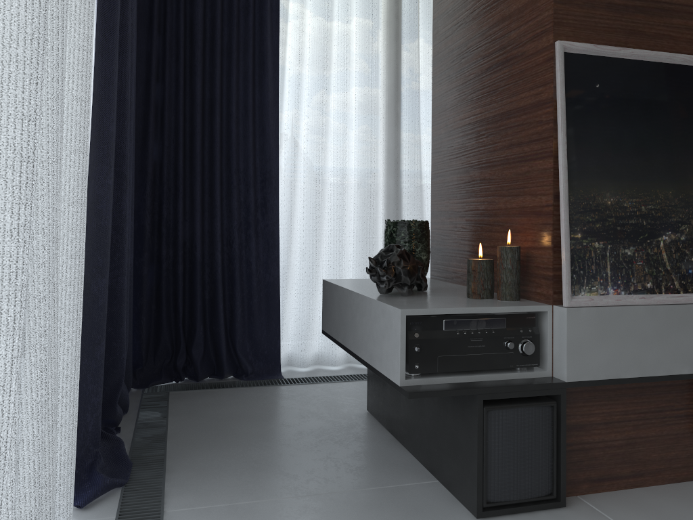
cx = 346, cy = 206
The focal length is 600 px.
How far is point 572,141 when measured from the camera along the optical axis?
5.20 ft

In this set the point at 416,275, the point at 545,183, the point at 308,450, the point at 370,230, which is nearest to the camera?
the point at 545,183

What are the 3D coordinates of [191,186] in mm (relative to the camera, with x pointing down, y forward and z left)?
(-91, 2716, 703)

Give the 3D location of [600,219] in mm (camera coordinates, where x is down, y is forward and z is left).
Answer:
(35, 1590, -676)

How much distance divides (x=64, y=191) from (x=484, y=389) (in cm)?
106

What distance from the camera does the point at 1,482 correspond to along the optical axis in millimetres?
746

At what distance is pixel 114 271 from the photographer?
1963 mm

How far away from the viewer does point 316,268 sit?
2.92m

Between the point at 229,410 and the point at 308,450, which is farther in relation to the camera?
the point at 229,410

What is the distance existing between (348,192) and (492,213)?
1.21 metres

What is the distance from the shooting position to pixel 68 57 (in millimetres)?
1249

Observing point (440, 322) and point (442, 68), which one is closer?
point (440, 322)

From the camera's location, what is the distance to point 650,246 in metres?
1.63

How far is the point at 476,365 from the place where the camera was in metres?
1.52

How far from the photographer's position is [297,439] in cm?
197

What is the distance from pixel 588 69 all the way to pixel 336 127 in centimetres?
156

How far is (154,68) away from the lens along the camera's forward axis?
265 cm

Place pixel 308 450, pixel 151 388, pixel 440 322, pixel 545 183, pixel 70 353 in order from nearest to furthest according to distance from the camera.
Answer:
pixel 70 353 → pixel 440 322 → pixel 545 183 → pixel 308 450 → pixel 151 388

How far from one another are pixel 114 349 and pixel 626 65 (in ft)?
5.90

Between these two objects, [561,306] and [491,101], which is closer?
[561,306]

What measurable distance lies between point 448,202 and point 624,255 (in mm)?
717

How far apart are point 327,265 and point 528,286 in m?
1.43

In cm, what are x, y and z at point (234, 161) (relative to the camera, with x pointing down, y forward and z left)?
(-21, 274, 51)
